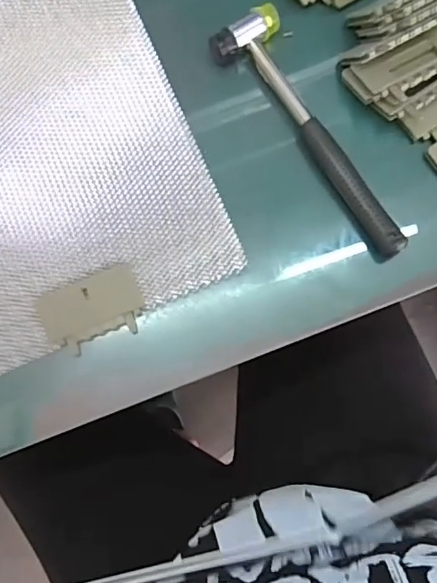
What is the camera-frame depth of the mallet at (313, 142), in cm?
44.2
